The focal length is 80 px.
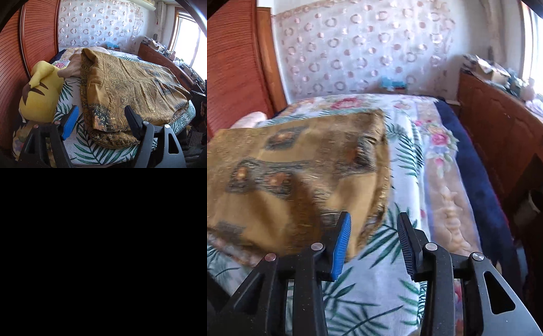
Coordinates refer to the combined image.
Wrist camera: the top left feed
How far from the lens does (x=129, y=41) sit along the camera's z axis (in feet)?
5.904

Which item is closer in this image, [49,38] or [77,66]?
[77,66]

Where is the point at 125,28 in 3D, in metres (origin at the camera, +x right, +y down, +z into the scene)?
(0.594, -1.476, 1.560)

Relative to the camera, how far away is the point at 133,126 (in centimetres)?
7.4

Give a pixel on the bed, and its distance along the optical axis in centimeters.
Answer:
[98, 152], 10.4 centimeters

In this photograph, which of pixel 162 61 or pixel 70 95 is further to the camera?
pixel 162 61

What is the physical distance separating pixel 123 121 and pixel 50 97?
0.318 metres

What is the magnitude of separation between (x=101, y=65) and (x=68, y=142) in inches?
8.34

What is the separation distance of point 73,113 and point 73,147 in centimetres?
7.4

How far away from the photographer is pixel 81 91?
190 millimetres

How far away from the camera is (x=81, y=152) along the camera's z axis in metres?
0.100

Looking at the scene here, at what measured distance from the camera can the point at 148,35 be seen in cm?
166.2

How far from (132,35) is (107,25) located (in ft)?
2.315

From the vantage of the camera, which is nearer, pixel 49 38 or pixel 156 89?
pixel 156 89

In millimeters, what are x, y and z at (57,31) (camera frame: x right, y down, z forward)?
(-614, -775, 800)

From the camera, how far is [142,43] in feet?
5.940

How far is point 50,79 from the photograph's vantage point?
1.195 feet

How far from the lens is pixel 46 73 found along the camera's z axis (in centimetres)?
34.0
